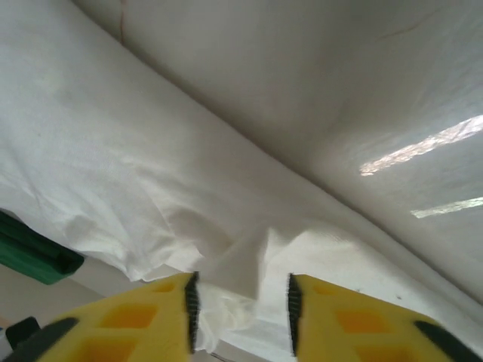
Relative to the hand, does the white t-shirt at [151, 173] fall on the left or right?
Left
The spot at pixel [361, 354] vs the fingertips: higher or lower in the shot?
Lower
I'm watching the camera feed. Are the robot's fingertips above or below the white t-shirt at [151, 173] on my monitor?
Below
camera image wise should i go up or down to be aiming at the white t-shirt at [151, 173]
Up
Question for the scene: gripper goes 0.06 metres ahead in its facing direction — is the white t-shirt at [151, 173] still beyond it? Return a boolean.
False
